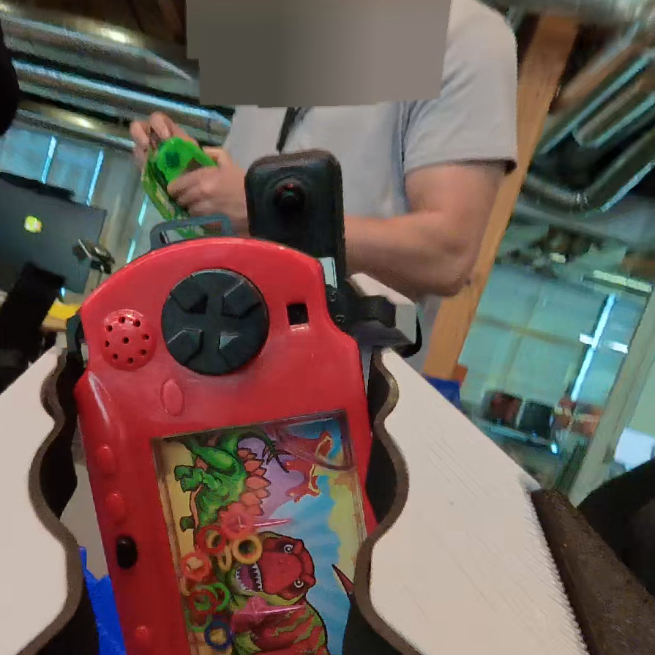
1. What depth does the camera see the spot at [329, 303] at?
143 mm.
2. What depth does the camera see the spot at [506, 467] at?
99 mm.
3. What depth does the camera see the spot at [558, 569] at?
80 mm.
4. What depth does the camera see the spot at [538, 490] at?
94 mm.
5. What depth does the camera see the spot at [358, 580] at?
74 mm.
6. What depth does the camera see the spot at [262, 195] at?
286 mm.
